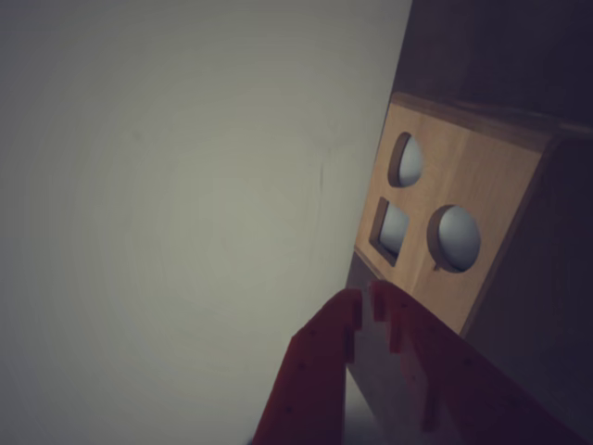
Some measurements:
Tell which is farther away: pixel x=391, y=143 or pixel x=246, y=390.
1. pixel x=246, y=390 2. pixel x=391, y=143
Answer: 1
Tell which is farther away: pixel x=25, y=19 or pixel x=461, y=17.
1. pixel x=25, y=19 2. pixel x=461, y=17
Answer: 1
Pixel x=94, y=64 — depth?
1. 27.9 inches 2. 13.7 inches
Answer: 2
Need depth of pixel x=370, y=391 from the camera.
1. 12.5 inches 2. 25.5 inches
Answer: 1
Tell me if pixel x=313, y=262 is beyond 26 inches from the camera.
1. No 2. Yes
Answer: 1
